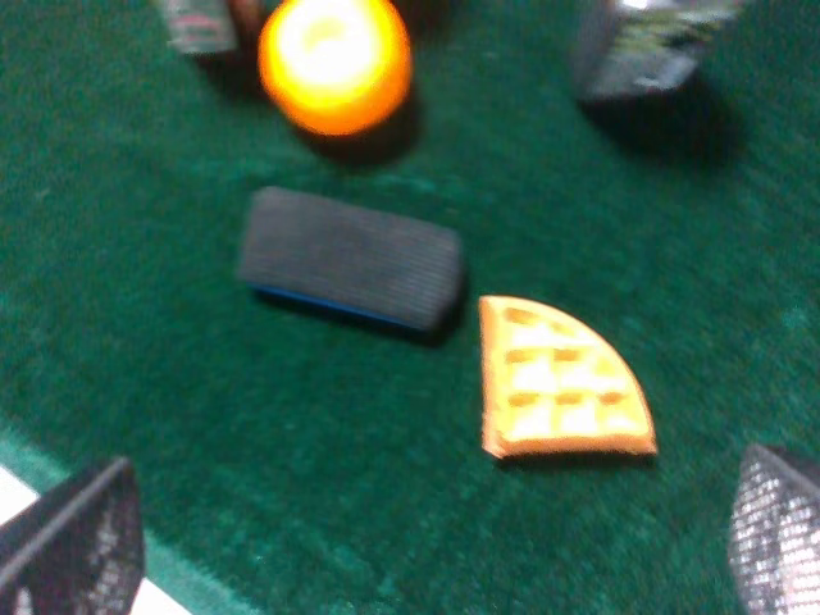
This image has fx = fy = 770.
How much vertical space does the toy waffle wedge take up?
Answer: It's 3.7 centimeters tall.
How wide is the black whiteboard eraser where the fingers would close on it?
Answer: That'd be about 5.7 centimeters.
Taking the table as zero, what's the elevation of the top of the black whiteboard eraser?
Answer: Its top is 2.4 centimeters up.
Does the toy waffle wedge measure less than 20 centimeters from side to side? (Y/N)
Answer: Y
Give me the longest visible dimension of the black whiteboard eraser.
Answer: It's 12.2 centimeters long.
